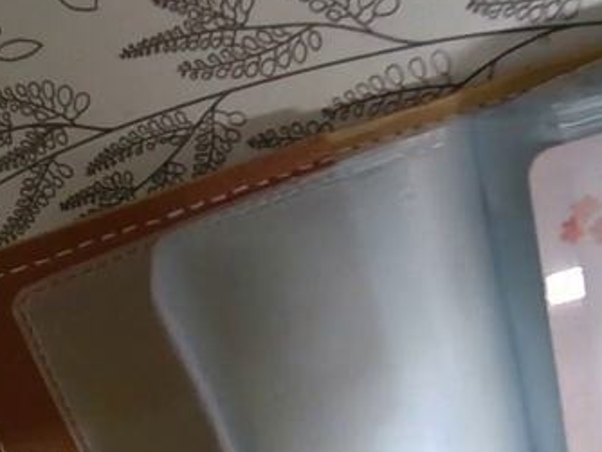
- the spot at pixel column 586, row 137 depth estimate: 9 centimetres
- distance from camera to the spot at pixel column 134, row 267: 10 centimetres
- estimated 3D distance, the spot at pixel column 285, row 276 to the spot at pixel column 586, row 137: 4 centimetres
